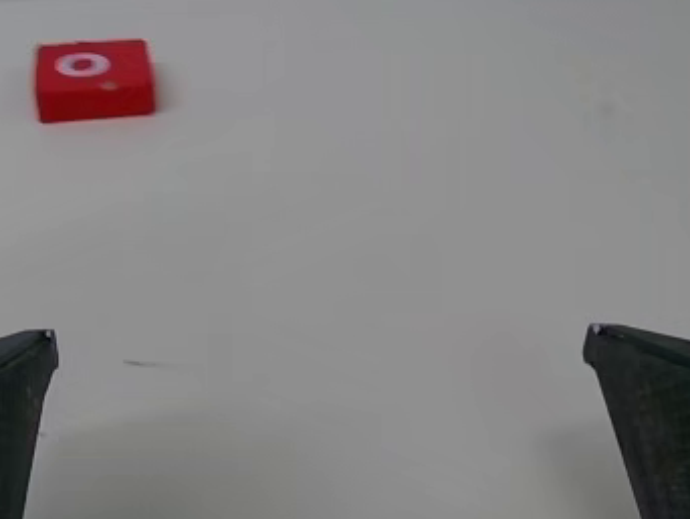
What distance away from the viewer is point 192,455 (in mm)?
112

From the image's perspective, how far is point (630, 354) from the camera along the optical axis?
0.317 ft

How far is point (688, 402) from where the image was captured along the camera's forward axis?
8.6 cm

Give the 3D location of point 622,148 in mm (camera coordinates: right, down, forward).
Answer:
(70, -28, 213)

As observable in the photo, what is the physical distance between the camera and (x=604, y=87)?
0.245m

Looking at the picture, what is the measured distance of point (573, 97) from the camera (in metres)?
0.236

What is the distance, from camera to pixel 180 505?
0.339 feet

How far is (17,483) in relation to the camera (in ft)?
0.262

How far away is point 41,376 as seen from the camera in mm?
88

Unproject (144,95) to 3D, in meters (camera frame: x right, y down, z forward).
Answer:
(-0.052, -0.043, 0.203)

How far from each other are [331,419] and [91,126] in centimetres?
11.6

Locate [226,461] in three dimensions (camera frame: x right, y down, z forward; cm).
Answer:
(-1.7, 2.9, 11.2)

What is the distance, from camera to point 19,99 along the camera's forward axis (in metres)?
0.208
